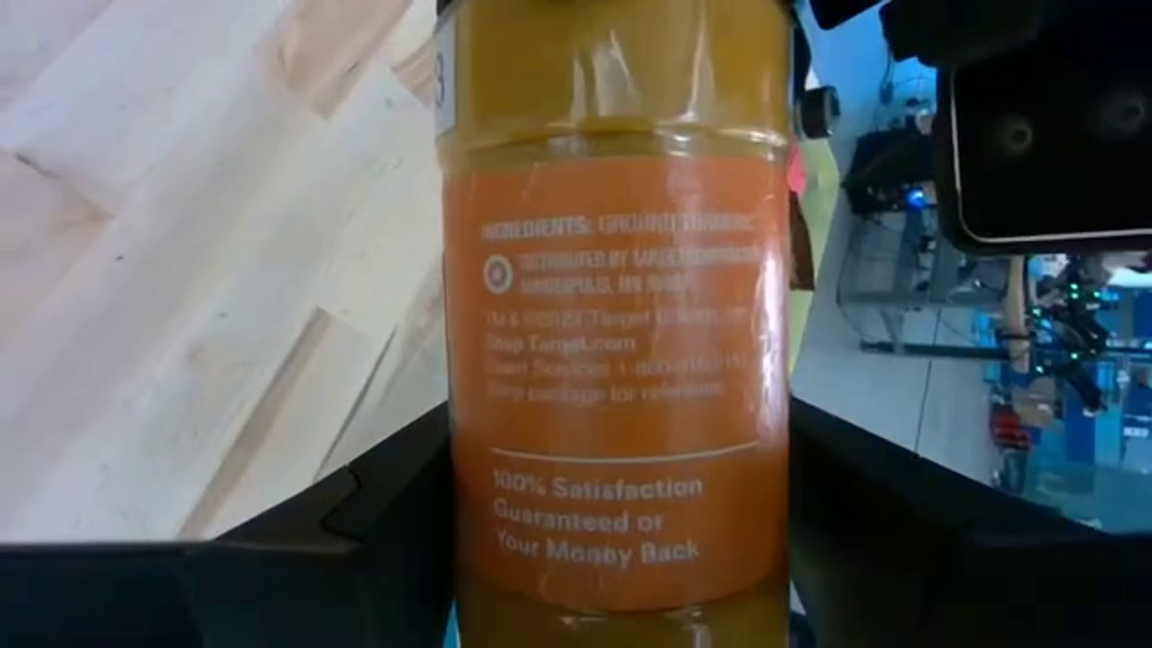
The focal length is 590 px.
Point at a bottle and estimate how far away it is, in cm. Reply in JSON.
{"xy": [614, 98], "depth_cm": 5.9}
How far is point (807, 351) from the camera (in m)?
2.891
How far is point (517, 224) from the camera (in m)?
0.064
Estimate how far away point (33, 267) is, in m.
0.211
